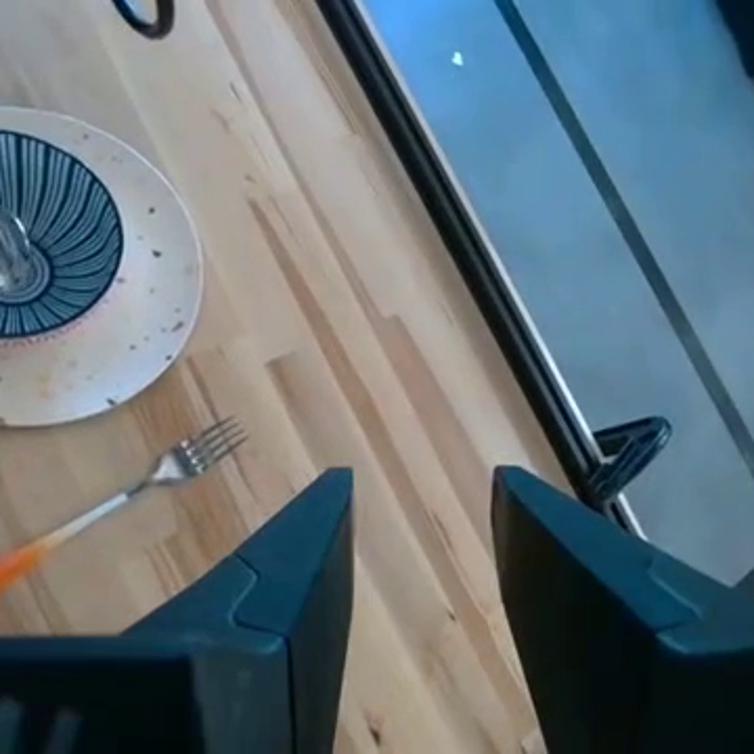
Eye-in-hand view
Suppose the image is mirrored across its vertical midline. Is the blue-patterned bowl at column 21, row 170 then left or right of centre?

right

Turning the image 90 degrees counterclockwise, in which half would the blue-patterned bowl at column 21, row 170 land, bottom or top?

bottom

Is a right pan the correct fix for the cream plate at column 49, row 380 being off-centre?

no

To look directly at the cream plate at column 49, row 380, should a person facing the camera head-on turn left or right?

right

